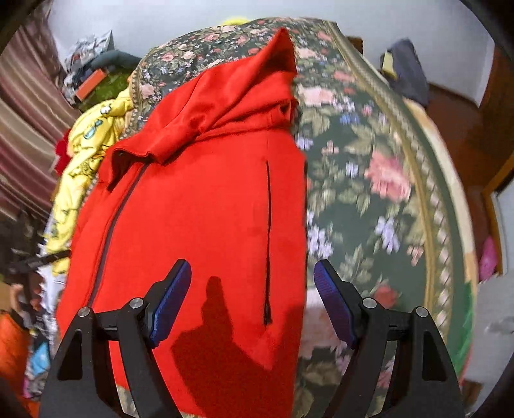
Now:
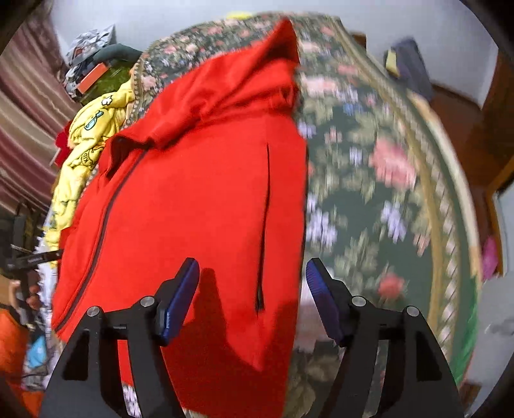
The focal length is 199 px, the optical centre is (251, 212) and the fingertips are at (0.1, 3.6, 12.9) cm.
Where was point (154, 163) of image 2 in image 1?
[155, 177]
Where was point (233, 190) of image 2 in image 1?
[235, 207]
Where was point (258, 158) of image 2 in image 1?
[258, 174]
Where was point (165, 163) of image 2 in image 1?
[166, 177]
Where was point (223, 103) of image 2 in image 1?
[221, 117]
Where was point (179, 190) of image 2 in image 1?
[183, 206]
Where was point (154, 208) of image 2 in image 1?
[156, 221]
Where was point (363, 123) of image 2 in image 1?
[359, 134]
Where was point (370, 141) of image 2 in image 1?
[366, 152]
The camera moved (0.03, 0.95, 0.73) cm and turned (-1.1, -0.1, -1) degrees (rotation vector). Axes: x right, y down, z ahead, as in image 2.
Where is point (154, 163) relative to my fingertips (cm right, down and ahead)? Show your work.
Match in image 1: (155, 177)
Lens distortion: too large to triangulate
Depth ≈ 20.2 cm
Right of the camera ≈ -11.0 cm
Down from the camera ≈ -5.6 cm
Offset = (right, down, depth) - fingertips = (-11.0, -5.6, 20.2) - (0.1, 3.6, 12.9) = (-11.1, -9.2, 7.3) cm
Would closing now pinch that exact spot? no
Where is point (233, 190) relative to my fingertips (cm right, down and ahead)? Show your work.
Match in image 1: (235, 207)
Lens distortion: small
Corrected for the turn = (235, 207) rotated by (1.1, 0.1, 1) degrees = (235, 203)
Parallax in y = 203 - 190 = 13 px
Pixels from centre = 203 - 212 = -9 px
Depth = (focal length × move down - pixels from centre × move ahead) / parallax = (199 × 0.95 - (-9) × 0.73) / 13 = (189.05 - (-6.57)) / 13 = 195.62 / 13 = 15.0 cm
Right of the camera = (x - centre x) × depth / focal length = (233 - 251) × 15.0 / 199 = -1.4 cm
Down from the camera = (y - centre y) × depth / focal length = (190 - 212) × 15.0 / 199 = -1.7 cm
Offset = (right, down, depth) - fingertips = (-1.4, -1.7, 15.0) - (0.1, 3.6, 12.9) = (-1.5, -5.3, 2.1) cm
Would closing now pinch that exact spot? no
